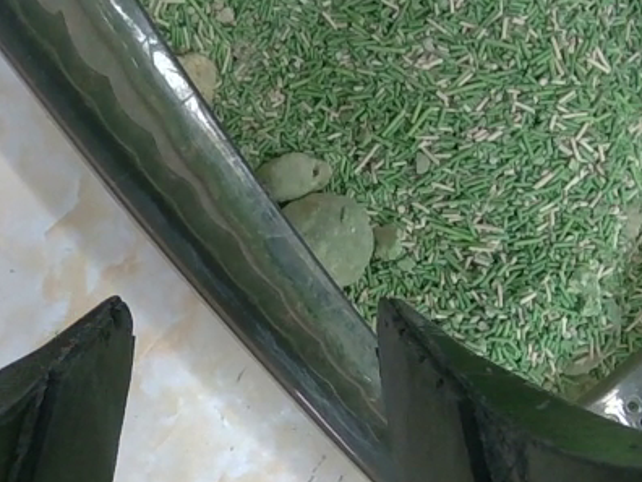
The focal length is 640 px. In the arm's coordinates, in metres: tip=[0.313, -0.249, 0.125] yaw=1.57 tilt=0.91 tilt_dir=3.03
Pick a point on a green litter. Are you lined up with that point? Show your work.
Green litter: at (432, 18)
Where the gripper would land if lowered straight down: (240, 304)
Offset right in the image ≈ 0.077 m
Offset up in the image ≈ 0.103 m
Image right, in the arm's axes = (cos(yaw), sin(yaw)) = (cos(1.57), sin(1.57)) = (0.001, 1.000)
Image up, in the arm's axes = (-sin(yaw), cos(yaw)) = (-1.000, 0.001)
Move = offset right × image right + offset up × image up = 0.077 × (0.001, 1.000) + 0.103 × (-1.000, 0.001) = (-0.103, 0.077) m
New position = tip + move = (0.313, -0.249) + (-0.103, 0.077) = (0.210, -0.172) m
Distance to move = √((-0.103)² + 0.077²) = 0.129 m
Lined up (within 0.02 m)? 0.129 ≥ 0.02, so no
